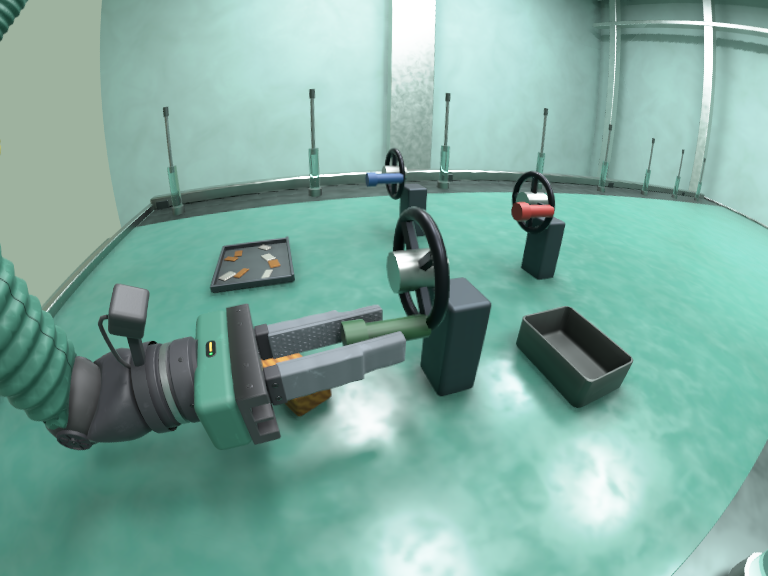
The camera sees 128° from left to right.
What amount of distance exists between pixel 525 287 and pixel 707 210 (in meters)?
2.223

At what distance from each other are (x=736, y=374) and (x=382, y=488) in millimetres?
555

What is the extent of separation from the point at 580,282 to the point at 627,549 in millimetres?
492

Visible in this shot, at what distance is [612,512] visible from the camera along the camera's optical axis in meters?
0.205

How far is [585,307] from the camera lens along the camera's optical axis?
19.61 inches

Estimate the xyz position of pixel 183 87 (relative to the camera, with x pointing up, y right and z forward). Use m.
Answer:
(1.618, -1.618, 2.119)

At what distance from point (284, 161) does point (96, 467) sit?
9.303ft

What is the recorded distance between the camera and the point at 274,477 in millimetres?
253

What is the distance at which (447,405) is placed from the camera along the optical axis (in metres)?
0.333

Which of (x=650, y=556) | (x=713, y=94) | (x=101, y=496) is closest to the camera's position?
(x=650, y=556)

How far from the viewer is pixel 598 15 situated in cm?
267.5

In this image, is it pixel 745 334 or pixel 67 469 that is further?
pixel 745 334

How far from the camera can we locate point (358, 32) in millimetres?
2328

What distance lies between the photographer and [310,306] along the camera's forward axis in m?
0.495

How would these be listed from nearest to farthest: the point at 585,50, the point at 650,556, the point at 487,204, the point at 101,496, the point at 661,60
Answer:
the point at 650,556, the point at 101,496, the point at 487,204, the point at 661,60, the point at 585,50

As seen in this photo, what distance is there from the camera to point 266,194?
1127 mm

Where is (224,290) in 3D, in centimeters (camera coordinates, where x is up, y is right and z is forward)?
(-0.4, -26.1, 52.2)

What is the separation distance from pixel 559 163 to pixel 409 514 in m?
4.221

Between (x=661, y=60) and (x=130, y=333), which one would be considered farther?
(x=661, y=60)

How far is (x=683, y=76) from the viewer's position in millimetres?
2043

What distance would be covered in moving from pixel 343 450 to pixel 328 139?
285.6 cm

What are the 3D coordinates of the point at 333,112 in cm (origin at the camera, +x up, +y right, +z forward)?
(148.0, -42.6, 262.5)
